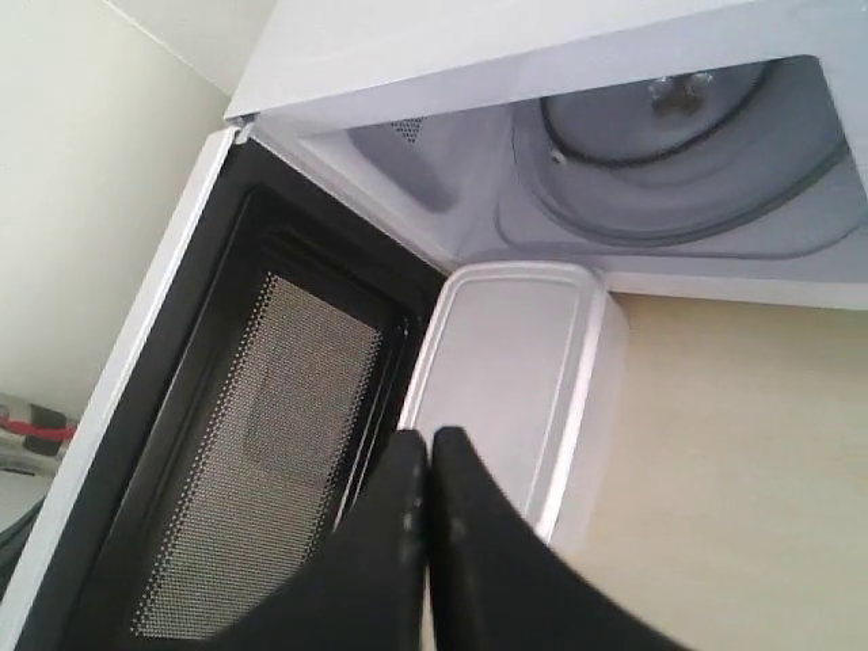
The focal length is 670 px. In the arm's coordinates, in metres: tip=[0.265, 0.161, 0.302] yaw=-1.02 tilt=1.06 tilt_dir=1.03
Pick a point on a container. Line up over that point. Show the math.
Container: at (509, 380)
Going straight down, the gripper lands at: (819, 619)
Gap right in the picture ≈ -0.137 m
Gap up in the picture ≈ 0.144 m
Picture right, in the arm's axes = (cos(yaw), sin(yaw)) = (cos(-1.02), sin(-1.02)) = (0.523, -0.852)
Picture up, in the arm's axes = (-sin(yaw), cos(yaw)) = (0.852, 0.523)
Move = gap right · picture right + gap up · picture up = -0.137 · (0.523, -0.852) + 0.144 · (0.852, 0.523) = (0.051, 0.192) m
Goal = tip + move = (0.265, 0.161) + (0.051, 0.192) = (0.316, 0.353) m
Distance to move = √(0.051² + 0.192²) = 0.199 m
Already lined up (within 0.02 m)? 0.199 ≥ 0.02, so no
